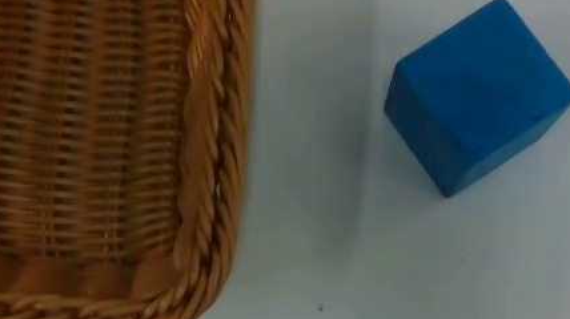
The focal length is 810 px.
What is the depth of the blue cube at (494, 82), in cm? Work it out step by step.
Actual span ≈ 6.7 cm
Edge pixels: (405, 142), (545, 49)
Span in pixels = √((545 - 405)² + (142 - 49)²) = 168 px
Distance = focal length · actual span / span in pixels = 810 · 6.7 / 168 = 32.3 cm
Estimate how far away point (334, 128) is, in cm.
35.7
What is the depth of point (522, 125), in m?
0.306
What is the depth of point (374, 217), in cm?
35.1
